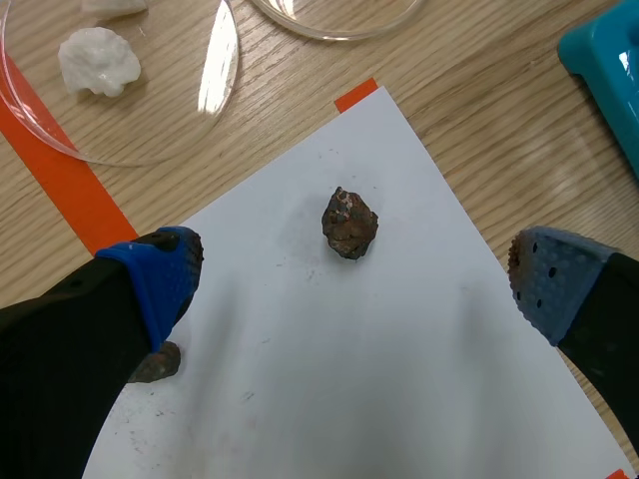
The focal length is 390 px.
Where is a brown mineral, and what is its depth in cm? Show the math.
Pixel: (349, 225)
Edge pixels: (337, 252), (361, 198)
Apparent span = √((361 - 337)² + (252 - 198)²) = 59 px
Real span ≈ 2.2 cm
Distance = focal length · real span / apparent span = 390 · 2.2 / 59 = 14.5 cm
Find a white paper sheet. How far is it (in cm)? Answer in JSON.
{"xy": [395, 364], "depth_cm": 16.6}
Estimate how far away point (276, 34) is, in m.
0.158
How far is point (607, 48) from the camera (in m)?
0.151
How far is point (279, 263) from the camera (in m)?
0.162
